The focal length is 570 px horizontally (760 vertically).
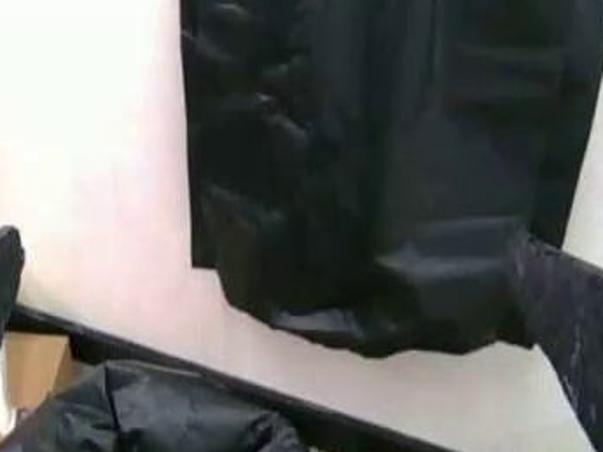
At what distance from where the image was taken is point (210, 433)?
372 millimetres

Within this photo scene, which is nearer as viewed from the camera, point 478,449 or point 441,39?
point 441,39

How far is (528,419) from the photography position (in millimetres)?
593

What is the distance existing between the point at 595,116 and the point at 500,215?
8.4 cm

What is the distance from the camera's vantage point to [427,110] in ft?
1.385

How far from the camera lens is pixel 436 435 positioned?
639mm

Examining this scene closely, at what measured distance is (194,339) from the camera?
68.2 centimetres

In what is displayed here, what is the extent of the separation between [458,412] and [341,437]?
0.441ft

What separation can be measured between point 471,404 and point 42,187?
0.503 meters

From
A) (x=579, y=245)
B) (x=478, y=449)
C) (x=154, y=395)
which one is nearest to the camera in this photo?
(x=154, y=395)

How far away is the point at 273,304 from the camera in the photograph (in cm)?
49.6

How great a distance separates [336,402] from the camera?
0.664 m

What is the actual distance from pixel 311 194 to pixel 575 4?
7.60 inches

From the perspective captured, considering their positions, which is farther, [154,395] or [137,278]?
[137,278]

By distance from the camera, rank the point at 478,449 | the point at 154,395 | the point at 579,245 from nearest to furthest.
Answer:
the point at 154,395, the point at 579,245, the point at 478,449

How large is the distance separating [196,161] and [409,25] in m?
0.212

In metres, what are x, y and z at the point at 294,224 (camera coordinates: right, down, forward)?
(-0.008, -0.001, 0.459)

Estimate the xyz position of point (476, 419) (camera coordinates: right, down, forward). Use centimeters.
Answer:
(17.2, 14.7, 61.3)

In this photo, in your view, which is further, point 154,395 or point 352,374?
point 352,374

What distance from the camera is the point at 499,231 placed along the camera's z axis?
1.499 feet

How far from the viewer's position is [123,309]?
0.692 meters

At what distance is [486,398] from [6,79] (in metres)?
0.560

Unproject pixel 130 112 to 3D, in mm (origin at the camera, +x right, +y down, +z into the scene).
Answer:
(-174, -87, 560)
